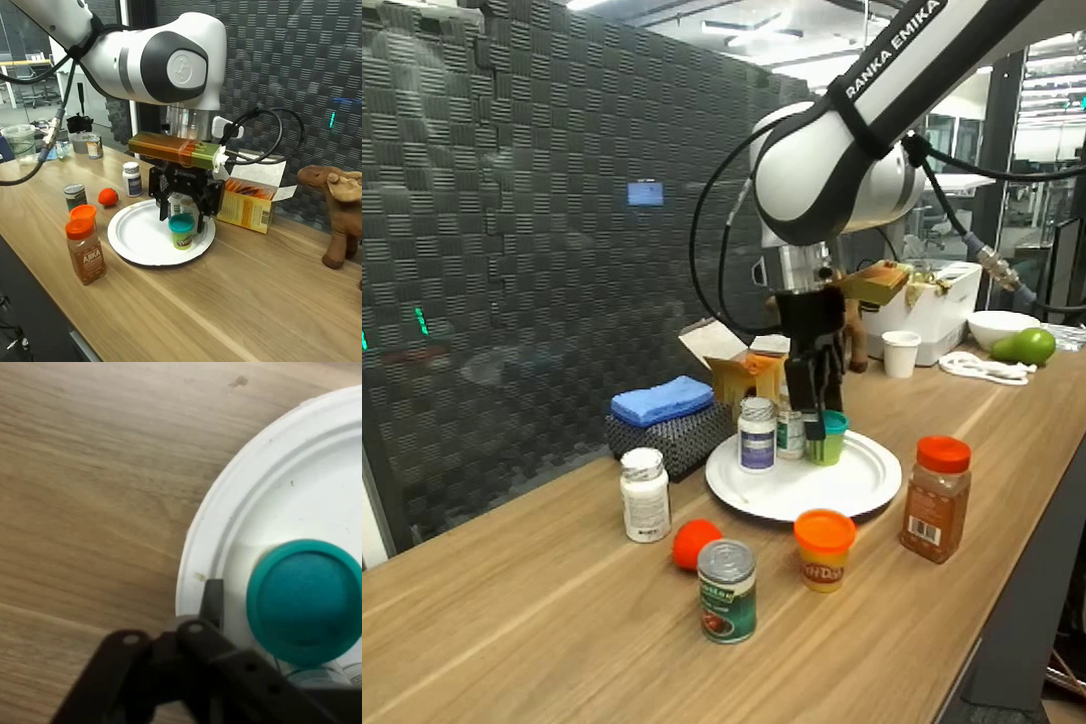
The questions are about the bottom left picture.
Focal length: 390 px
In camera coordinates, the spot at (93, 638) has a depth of 22 cm.
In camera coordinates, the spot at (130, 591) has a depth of 21 cm.
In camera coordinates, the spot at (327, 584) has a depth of 16 cm.
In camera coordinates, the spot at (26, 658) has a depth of 22 cm.
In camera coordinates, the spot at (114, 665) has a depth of 10 cm.
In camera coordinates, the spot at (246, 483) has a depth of 18 cm.
